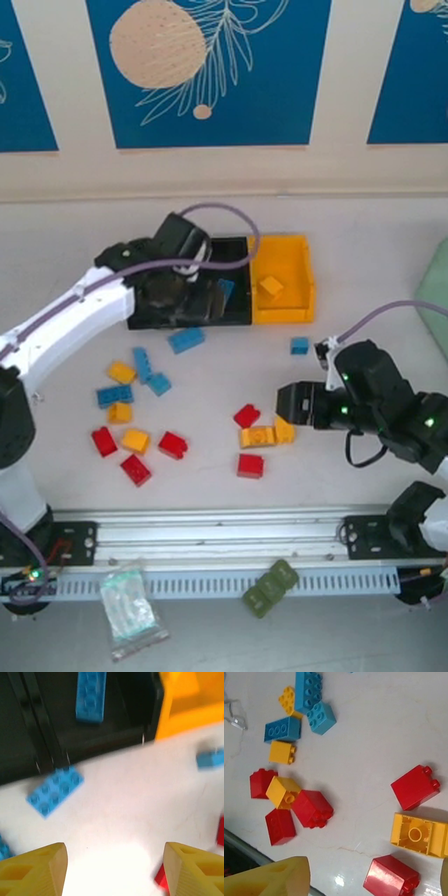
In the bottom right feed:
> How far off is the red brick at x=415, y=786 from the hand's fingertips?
~6.0 inches.
